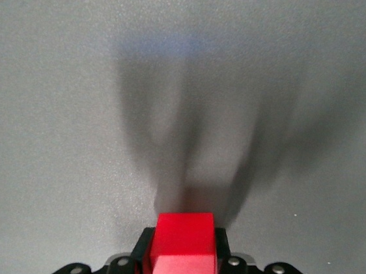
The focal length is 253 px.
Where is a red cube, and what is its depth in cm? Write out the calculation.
Location: (183, 257)
Edge pixels: (149, 255), (216, 254)
Apparent size = sqrt((216 - 149)^2 + (255 - 254)^2) = 67 px
Real size: about 3.5 cm
Depth = focal length * real size / apparent size = 253 * 3.5 / 67 = 13.2 cm
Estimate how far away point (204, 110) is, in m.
0.13
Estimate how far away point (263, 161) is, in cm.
14.7
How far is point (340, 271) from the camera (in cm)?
18.8
